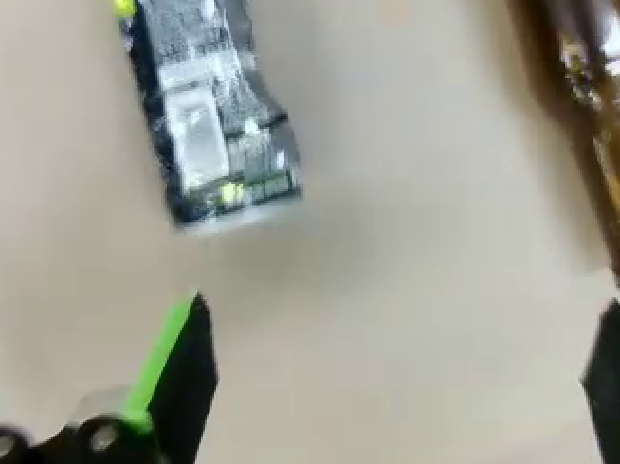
Prompt: Estimate depth: pixel (592,148). In cm, please. Digits only.
Response: 24.8

Prompt: Estimate depth: the can at (200,89). In cm, please. Digits only.
Response: 23.2

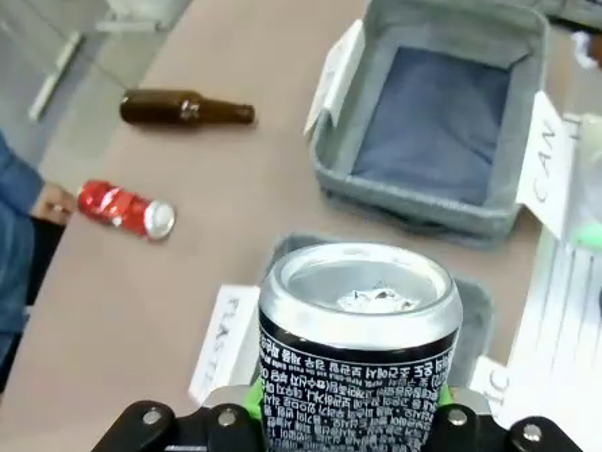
Prompt: Estimate depth: the red can at (124,207). In cm, please. Digits only.
Response: 58.7

Prompt: Estimate depth: the brown bottle at (185,108). In cm, please. Digits only.
Response: 62.3

